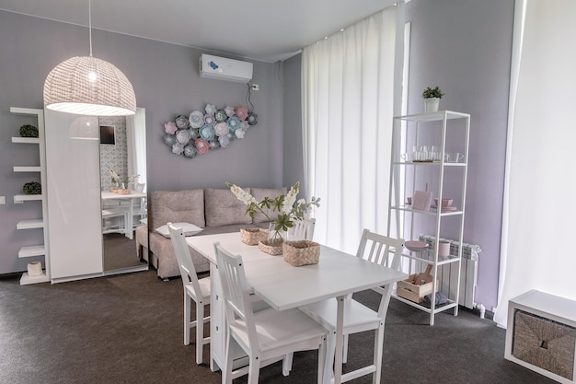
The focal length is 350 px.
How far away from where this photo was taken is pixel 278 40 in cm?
432

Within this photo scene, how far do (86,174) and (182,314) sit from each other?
6.29 ft

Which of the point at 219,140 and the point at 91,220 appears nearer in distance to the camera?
the point at 91,220

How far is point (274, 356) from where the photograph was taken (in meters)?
1.73

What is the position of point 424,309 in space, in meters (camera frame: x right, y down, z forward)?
(1.13, 0.98, 2.93)

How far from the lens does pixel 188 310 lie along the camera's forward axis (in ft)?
8.19

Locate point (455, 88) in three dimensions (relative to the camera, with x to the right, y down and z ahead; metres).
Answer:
(1.49, -0.91, 3.13)

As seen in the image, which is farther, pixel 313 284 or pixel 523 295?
pixel 523 295

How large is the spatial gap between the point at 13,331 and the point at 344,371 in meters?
2.49

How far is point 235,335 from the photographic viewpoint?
181 cm

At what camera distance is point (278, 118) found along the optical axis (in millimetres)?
5344

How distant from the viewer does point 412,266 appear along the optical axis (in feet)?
11.6

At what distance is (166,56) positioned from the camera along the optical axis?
4469mm

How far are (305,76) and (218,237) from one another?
9.22 feet

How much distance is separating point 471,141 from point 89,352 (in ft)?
11.1

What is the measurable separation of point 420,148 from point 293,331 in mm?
2013

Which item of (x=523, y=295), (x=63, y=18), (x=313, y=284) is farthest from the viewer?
(x=63, y=18)

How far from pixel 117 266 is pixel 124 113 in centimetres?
233

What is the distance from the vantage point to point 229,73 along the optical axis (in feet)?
15.3

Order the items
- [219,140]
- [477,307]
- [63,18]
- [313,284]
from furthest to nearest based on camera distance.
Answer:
1. [219,140]
2. [63,18]
3. [477,307]
4. [313,284]

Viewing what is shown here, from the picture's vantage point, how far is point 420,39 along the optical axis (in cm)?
338

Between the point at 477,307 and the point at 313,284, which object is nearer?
the point at 313,284

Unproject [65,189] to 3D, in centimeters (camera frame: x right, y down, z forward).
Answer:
(-233, -3, 370)
